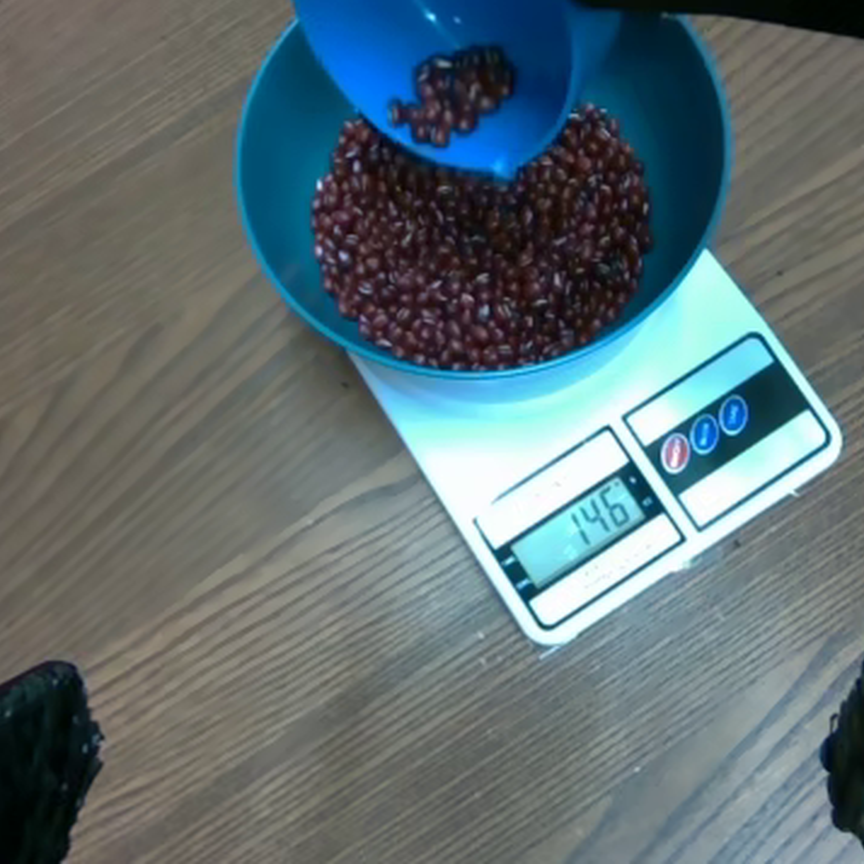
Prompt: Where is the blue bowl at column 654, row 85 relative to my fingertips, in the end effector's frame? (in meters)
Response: 0.067 meters to the right, 0.059 meters up and 0.253 meters forward.

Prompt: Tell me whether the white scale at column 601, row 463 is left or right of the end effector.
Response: Right.

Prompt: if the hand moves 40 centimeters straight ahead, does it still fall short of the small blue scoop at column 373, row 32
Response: No.

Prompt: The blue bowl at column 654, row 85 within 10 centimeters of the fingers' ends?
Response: No.

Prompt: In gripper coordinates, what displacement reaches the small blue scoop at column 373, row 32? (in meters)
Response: 0.032 meters to the left, 0.076 meters up and 0.200 meters forward.

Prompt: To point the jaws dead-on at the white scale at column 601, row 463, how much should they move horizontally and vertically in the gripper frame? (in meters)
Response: 0.050 meters to the right and 0.080 meters down.

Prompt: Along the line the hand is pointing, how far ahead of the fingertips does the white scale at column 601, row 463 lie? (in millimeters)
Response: About 211 millimeters.

